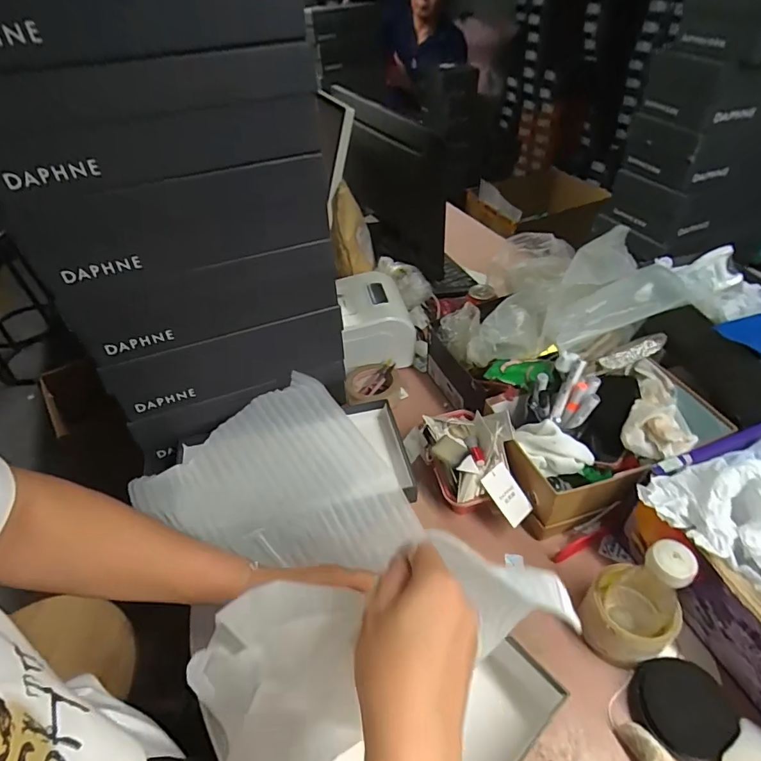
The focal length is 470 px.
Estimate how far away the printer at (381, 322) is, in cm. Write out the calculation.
Edge pixels: (371, 271), (381, 363)
True span ≈ 18.3 cm
Apparent span = √((381 − 371)² + (363 − 271)²) = 93 px
Depth = focal length × true span ÷ apparent span = 470 × 18.3 ÷ 93 = 92.5 cm
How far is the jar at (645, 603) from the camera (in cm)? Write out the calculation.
Edge pixels: (654, 542), (654, 658)
True span ≈ 12.3 cm
Apparent span = 658 − 542 = 116 px
Depth = focal length × true span ÷ apparent span = 470 × 12.3 ÷ 116 = 49.8 cm
